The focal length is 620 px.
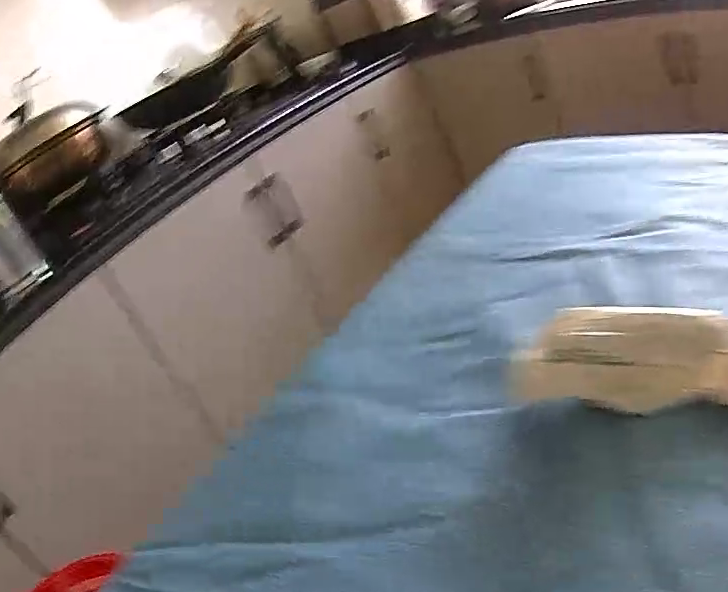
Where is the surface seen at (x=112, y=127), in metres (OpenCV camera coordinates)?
(-0.603, -0.452, 1.413)

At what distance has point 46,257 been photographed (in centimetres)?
93.7

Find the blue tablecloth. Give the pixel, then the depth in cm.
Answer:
(423, 573), 22.8 cm

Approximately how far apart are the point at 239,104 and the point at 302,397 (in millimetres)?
1237

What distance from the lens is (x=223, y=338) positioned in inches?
43.54

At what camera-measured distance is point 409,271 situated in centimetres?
47.7

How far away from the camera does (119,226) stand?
944mm

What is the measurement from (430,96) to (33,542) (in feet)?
4.941

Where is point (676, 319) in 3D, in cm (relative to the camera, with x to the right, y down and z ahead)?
(14.8, 0.3, 26.6)

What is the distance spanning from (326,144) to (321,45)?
723 mm

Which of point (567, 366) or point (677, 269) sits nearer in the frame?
point (567, 366)

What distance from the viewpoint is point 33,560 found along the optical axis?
76.2 cm

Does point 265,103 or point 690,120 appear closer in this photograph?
point 690,120

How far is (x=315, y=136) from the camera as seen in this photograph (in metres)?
1.344

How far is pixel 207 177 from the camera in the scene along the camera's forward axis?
1097 mm

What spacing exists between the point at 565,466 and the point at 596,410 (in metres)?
0.038

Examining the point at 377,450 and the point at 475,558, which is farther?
the point at 377,450

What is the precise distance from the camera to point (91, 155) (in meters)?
1.127
